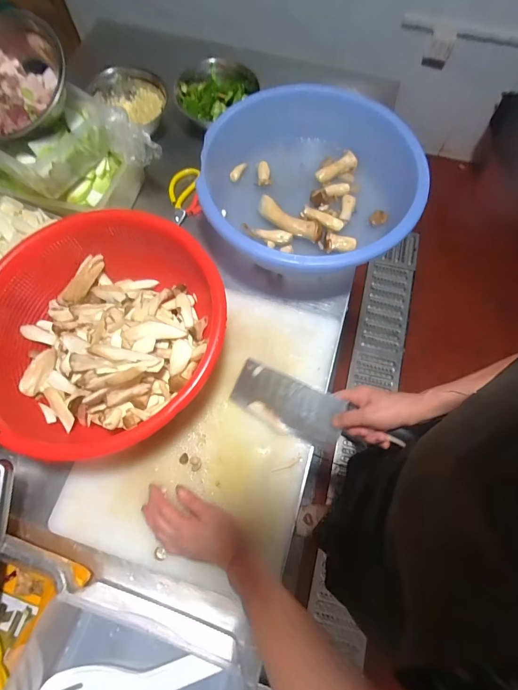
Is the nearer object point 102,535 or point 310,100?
point 102,535

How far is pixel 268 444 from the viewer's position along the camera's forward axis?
1.849 ft

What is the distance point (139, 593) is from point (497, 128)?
1689mm

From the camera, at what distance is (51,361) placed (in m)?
0.577

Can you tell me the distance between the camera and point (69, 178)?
56.5 centimetres

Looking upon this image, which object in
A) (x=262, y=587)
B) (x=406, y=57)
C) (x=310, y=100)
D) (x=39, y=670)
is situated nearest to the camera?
(x=262, y=587)

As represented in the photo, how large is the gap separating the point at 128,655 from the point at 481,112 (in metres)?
1.702

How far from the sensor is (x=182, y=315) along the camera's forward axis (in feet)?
1.882

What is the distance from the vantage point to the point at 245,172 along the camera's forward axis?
2.270 ft

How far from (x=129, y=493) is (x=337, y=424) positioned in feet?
1.050

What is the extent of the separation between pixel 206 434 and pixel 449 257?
58.47 inches

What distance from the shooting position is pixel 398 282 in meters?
1.372

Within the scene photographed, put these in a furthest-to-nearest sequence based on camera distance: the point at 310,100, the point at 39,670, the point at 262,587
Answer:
the point at 310,100 → the point at 39,670 → the point at 262,587

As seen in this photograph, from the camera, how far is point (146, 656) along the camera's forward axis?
482 mm

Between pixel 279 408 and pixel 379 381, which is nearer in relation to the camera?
pixel 279 408

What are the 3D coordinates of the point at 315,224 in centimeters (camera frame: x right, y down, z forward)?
(10.0, -21.4, 65.3)

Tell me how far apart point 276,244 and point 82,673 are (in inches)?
26.64

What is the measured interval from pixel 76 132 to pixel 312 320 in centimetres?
46.5

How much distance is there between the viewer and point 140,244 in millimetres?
609

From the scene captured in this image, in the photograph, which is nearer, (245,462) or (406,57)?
(245,462)

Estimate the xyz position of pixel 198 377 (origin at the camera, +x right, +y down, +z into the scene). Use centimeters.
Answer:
(-7.8, 4.2, 47.5)

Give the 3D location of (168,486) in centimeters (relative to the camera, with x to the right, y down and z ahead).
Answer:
(-13.3, 20.8, 54.0)

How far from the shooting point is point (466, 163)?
4.672 feet
